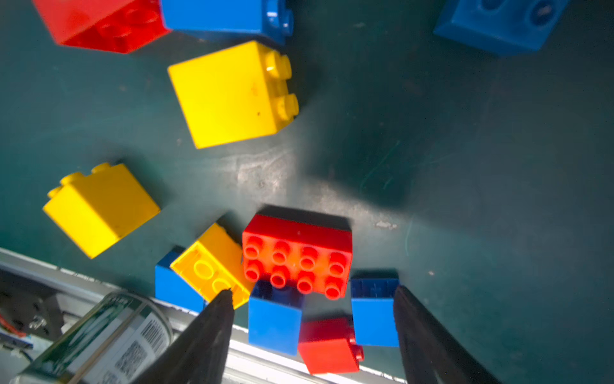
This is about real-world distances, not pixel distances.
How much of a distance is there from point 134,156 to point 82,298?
17.1cm

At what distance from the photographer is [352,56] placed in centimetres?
10.3

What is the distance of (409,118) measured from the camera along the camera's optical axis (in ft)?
0.357

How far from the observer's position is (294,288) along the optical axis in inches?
5.20

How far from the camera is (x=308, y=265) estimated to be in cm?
12.2

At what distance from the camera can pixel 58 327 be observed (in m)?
0.222

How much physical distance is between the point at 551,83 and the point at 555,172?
4.1 centimetres

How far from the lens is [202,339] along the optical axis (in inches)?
2.78

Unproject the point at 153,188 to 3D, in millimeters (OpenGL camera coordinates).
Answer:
(-107, -7, -148)

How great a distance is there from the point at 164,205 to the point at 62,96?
0.283ft

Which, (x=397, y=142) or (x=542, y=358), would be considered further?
(x=542, y=358)

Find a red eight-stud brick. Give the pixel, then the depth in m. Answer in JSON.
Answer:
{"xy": [297, 256], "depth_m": 0.125}

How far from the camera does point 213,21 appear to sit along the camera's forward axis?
0.264 feet

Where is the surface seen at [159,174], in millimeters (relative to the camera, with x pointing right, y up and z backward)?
(-100, 2, -144)

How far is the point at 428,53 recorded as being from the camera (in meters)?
0.098

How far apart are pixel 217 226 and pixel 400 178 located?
0.118 meters

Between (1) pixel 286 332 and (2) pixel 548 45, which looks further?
(1) pixel 286 332
